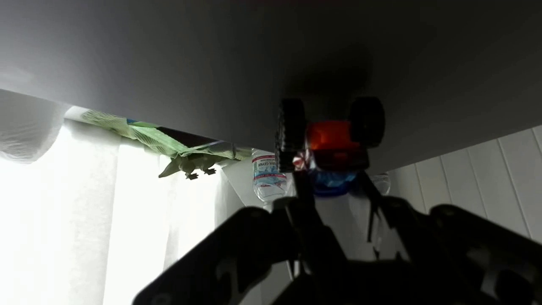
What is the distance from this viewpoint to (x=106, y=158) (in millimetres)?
656

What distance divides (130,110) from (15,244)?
53.7 centimetres

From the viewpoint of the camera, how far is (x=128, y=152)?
2.263ft

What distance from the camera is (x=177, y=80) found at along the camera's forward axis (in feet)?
0.493

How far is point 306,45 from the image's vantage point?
0.432 feet

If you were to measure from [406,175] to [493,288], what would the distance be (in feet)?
3.651

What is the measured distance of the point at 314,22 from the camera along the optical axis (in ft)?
0.391

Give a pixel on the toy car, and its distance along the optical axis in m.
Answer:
[332, 135], 0.137 m

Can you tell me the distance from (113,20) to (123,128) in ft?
1.951

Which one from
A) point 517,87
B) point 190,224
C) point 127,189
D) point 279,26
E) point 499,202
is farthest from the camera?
point 499,202

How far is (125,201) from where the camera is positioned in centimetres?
67.3

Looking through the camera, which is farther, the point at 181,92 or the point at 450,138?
the point at 450,138

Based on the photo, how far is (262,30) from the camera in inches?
4.76

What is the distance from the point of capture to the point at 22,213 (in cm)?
54.4

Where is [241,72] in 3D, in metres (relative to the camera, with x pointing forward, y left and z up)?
(0.147, 0.015, 0.039)

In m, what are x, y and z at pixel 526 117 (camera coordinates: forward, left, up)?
(0.214, -0.174, 0.026)

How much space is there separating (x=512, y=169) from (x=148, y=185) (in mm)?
986

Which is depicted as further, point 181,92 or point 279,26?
point 181,92
